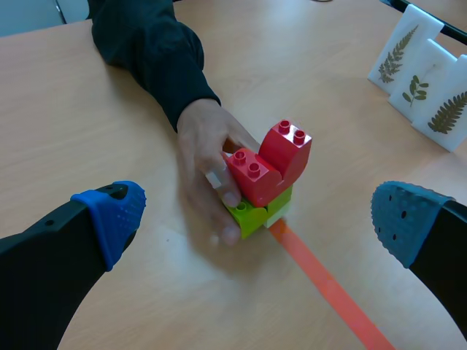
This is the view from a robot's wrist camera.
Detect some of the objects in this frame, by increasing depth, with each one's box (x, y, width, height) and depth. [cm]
1. orange tape strip: [269, 219, 126, 131]; 24.6 cm
2. white card with leaf: [412, 55, 55, 97]; 36.6 cm
3. white card with leaf: [368, 4, 76, 90]; 38.1 cm
4. white card with leaf: [389, 39, 68, 82]; 38.2 cm

